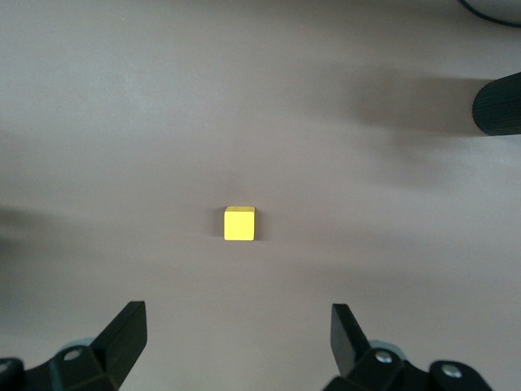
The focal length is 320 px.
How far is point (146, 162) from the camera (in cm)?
55.8
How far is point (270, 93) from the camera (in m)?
0.541
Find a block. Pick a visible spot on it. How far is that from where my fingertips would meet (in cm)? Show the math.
Where the fingertips would meet: at (241, 311), depth ≈ 16.4 cm
Block: at (238, 222), depth ≈ 52.4 cm
Ahead = object depth − fingertip depth = 52.4 − 16.4 = 36.0 cm
Right of the fingertips ≈ -2.8 cm
Down from the fingertips ≈ -1.7 cm
Distance = √(ahead² + right² + down²) = √(36.0² + (-2.8)² + (-1.7)²) = 36.1 cm
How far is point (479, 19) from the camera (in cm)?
52.3
